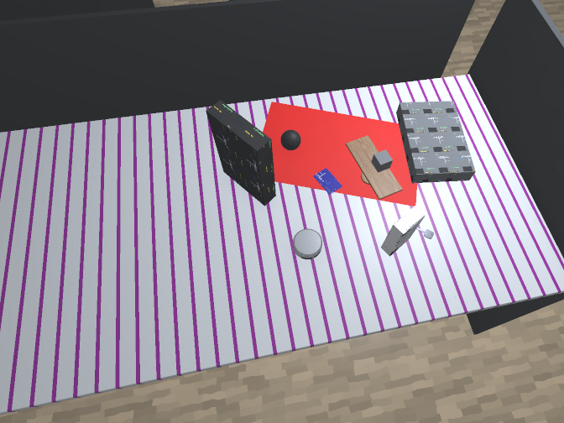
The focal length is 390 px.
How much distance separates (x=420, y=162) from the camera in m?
1.215

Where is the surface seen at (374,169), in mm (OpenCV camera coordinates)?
(285, -128, 1188)

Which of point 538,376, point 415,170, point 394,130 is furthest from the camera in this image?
point 538,376

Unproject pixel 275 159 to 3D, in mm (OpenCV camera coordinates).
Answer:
(-19, -169, 1296)

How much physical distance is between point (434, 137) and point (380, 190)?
29.5cm

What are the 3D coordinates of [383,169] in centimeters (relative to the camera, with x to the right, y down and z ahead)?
(31.0, -12.7, 118.1)

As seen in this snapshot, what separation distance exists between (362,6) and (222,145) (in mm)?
720

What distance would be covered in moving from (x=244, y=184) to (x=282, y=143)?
0.189 metres

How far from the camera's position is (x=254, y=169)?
1062 millimetres

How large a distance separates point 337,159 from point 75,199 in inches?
32.12

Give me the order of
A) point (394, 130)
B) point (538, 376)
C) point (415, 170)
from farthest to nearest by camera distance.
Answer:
point (538, 376), point (394, 130), point (415, 170)

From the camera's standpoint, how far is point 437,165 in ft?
3.965

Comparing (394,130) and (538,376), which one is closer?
(394,130)

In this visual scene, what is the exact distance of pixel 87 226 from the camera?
1.207m

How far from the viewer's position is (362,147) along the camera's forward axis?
4.022 ft

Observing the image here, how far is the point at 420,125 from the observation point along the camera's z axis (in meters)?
1.281

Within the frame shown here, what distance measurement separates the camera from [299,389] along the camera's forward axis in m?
1.675

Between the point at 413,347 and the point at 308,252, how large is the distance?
948 mm

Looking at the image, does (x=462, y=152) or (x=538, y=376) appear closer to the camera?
(x=462, y=152)

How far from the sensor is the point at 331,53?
4.923 feet

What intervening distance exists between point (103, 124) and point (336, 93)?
2.644ft

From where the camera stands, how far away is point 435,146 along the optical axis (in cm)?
124.2
